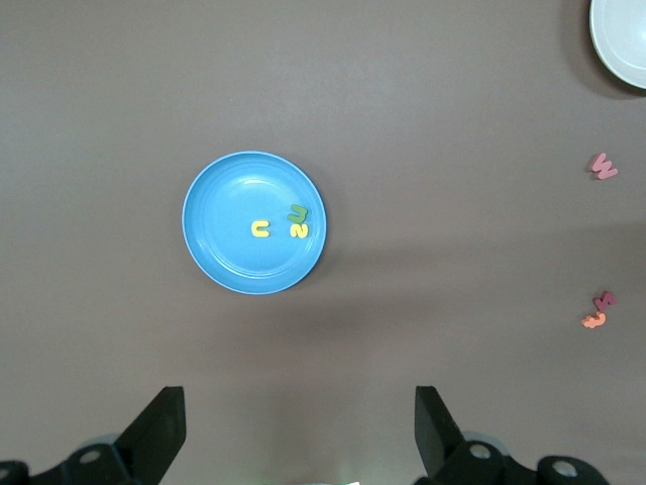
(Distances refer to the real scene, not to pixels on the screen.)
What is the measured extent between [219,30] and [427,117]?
0.296m

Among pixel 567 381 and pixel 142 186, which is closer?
pixel 142 186

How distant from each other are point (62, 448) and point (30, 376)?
0.447 feet

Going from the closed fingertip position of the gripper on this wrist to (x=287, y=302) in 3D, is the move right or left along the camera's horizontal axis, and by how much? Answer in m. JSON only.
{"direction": "left", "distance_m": 0.048}

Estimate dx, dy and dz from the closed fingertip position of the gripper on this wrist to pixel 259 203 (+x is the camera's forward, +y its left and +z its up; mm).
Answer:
(383, 82, 123)

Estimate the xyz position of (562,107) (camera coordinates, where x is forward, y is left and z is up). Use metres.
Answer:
(0.513, -0.313, 0.184)

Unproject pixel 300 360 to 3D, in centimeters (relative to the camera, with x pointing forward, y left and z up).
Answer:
(60.2, 4.0, -17.4)

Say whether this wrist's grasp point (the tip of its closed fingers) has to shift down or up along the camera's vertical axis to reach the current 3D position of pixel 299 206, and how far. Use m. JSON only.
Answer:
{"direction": "up", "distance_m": 0.118}

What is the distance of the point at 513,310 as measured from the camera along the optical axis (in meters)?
0.574

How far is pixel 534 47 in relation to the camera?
49.9cm

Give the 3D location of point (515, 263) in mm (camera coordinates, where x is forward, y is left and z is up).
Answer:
(559, -272, -23)

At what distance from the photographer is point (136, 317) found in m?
0.597

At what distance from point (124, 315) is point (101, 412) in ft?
0.592

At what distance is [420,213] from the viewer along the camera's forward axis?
1.798 ft

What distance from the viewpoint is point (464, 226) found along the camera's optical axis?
0.550m

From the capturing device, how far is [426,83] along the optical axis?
51.2 centimetres

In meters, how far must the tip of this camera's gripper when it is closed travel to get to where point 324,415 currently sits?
0.502

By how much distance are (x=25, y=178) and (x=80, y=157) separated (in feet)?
0.293

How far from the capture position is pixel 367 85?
515 millimetres

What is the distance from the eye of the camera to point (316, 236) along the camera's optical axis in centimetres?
54.4

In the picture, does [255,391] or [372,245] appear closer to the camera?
[372,245]

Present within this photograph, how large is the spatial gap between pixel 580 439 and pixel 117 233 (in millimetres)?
783

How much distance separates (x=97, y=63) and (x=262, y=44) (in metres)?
0.225

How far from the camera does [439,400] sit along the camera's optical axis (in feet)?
0.447
